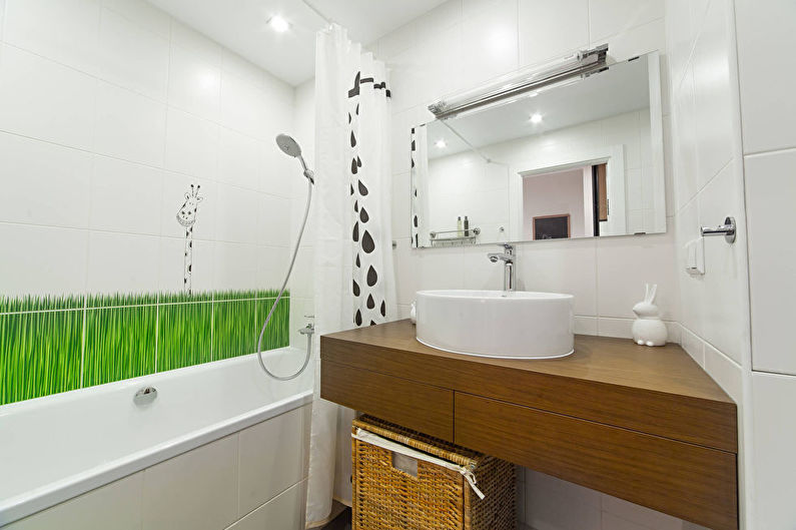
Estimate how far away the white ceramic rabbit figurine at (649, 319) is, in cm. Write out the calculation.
Opposite edges: (650, 284), (649, 346)
Real size ≈ 20.1 cm
Size in the image = sqrt((650 - 649)^2 + (346 - 284)^2) = 62 px
Focal length ≈ 320 px
Distance = focal length * real size / size in the image = 320 * 20.1 / 62 = 103.7 cm
